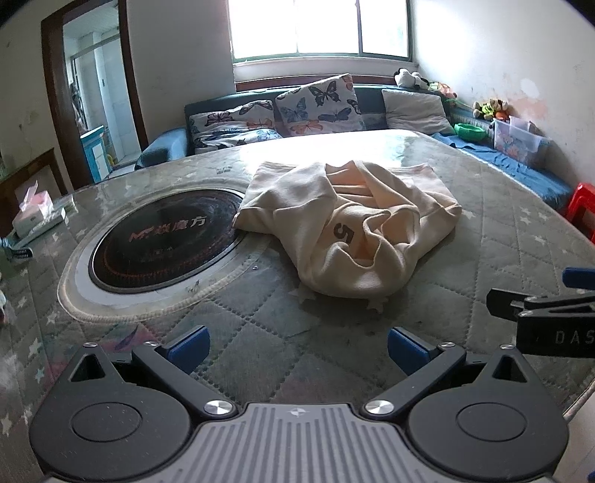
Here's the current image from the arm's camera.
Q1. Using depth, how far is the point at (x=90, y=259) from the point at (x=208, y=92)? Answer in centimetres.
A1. 195

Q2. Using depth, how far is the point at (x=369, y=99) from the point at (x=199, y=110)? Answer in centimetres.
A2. 130

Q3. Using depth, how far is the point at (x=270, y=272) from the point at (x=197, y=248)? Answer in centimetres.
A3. 10

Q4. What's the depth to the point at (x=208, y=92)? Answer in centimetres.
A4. 173

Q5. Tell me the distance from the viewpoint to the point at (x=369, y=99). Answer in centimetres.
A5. 188

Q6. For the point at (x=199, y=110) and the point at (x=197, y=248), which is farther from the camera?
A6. point at (x=199, y=110)

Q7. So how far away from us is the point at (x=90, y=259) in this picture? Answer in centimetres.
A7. 30

